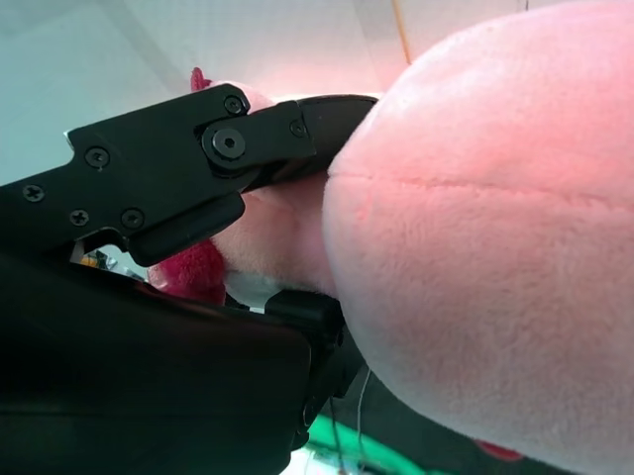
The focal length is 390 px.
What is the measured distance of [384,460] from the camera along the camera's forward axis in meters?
0.735

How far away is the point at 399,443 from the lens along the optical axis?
72.1 centimetres

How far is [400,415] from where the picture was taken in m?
0.738
